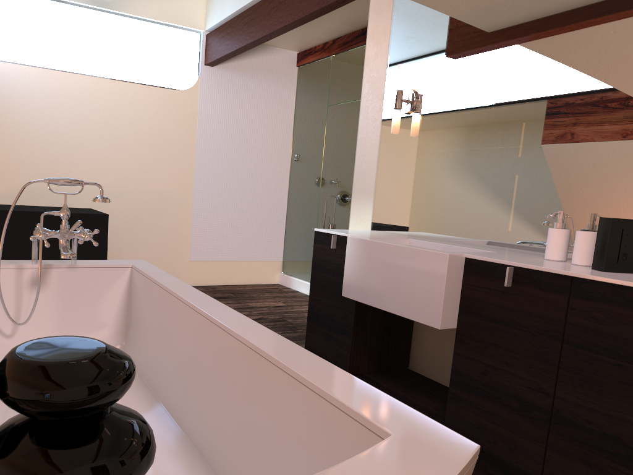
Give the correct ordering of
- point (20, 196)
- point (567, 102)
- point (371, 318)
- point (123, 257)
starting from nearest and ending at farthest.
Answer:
point (567, 102) < point (371, 318) < point (20, 196) < point (123, 257)

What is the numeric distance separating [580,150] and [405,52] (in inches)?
46.3

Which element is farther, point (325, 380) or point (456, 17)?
point (456, 17)

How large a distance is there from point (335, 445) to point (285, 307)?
3.92 metres

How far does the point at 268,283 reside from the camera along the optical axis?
20.0 feet

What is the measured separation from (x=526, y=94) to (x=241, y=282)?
13.8ft

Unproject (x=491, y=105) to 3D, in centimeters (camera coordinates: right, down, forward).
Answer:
(73, -64, 229)

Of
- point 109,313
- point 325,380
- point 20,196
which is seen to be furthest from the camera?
point 20,196

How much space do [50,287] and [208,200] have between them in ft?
11.2

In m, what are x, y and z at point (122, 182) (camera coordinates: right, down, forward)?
(-1.82, -0.72, 5.14)

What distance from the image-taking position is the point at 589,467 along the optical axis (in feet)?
5.04

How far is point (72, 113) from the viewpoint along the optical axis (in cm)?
485

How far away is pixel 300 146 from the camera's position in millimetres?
5817

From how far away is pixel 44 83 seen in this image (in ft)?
15.5

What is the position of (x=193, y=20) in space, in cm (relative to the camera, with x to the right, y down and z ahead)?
(-120, -232, 531)

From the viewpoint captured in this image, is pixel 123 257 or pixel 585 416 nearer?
pixel 585 416

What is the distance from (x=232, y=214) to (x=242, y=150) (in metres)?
0.67

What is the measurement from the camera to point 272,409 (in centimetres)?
121

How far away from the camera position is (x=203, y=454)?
4.92 ft

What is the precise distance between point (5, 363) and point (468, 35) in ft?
7.90

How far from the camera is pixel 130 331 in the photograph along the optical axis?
2.36 metres

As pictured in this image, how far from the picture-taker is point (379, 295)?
2198 millimetres

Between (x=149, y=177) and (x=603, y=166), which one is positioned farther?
(x=149, y=177)
